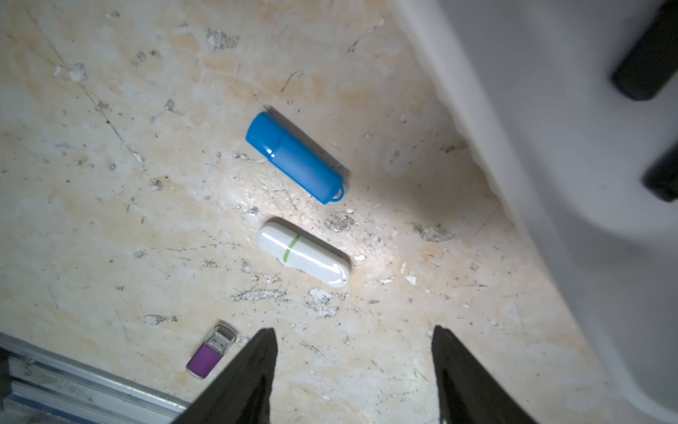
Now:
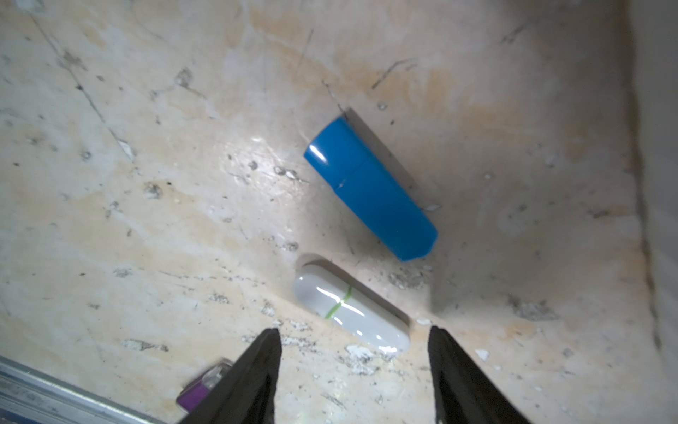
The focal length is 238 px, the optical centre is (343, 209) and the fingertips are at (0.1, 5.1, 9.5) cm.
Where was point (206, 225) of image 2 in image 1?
[194, 204]
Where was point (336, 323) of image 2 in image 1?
[297, 271]
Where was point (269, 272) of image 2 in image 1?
[242, 235]
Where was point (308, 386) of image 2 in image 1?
[289, 336]
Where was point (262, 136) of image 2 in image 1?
[221, 133]
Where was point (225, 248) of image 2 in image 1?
[209, 220]
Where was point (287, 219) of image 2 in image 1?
[247, 190]
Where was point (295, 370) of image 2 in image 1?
[275, 322]
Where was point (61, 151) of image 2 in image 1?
[96, 166]
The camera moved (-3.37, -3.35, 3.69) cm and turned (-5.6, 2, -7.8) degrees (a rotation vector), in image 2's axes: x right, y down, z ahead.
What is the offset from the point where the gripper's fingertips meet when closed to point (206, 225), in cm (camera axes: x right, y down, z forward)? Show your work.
Same point in image 1: (194, 204)
Lens distortion: small
Without the rotation = (194, 204) rotated by (5.6, -2, 7.8) degrees = (184, 159)
Disparity in y = 159 − 225 = -66 px
Pixels from centre = 159 − 209 = -50 px
Depth = (focal length × move down − pixels from centre × move ahead) / disparity = (238 × (-3.35) − (-50) × 3.69) / (-66) = (-797.3 − (-184.5)) / (-66) = -612.8 / (-66) = 9.3 cm
Right of the camera = (x − centre x) × depth / focal length = (206 − 343) × 9.3 / 238 = -5.4 cm
Down from the camera = (y − centre y) × depth / focal length = (225 − 209) × 9.3 / 238 = 0.6 cm
From the fingertips = (right, down, depth) − fingertips = (-5.4, 0.6, 9.3) − (0.1, 5.1, 9.5) = (-5.5, -4.5, -0.2) cm
Between the fingers? no
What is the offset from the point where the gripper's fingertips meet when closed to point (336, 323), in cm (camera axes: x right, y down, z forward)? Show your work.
Same point in image 1: (297, 271)
Lens distortion: small
Without the rotation = (297, 271) rotated by (5.6, -2, 7.8) degrees = (283, 240)
Disparity in y = 240 − 323 = -83 px
Pixels from centre = 240 − 209 = 31 px
Depth = (focal length × move down − pixels from centre × move ahead) / disparity = (238 × (-3.35) − 31 × 3.69) / (-83) = (-797.3 − 114.39) / (-83) = -911.69 / (-83) = 11.0 cm
Right of the camera ≈ -0.3 cm
Down from the camera ≈ 4.9 cm
From the fingertips = (right, down, depth) − fingertips = (-0.3, 4.9, 11.0) − (0.1, 5.1, 9.5) = (-0.4, -0.2, 1.5) cm
Between the fingers? maybe
